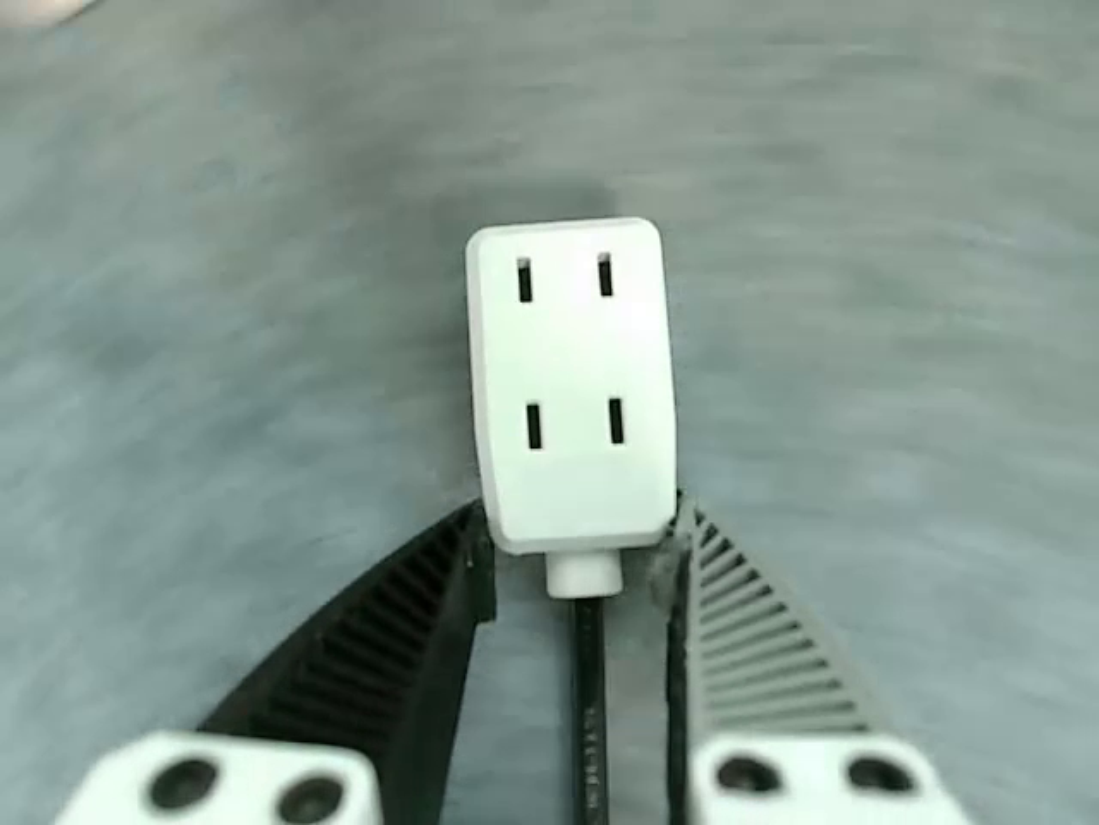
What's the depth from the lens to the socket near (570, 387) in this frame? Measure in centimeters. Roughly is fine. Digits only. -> 12
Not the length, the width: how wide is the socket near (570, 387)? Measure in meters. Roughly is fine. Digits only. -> 0.03
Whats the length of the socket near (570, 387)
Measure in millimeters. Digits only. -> 51
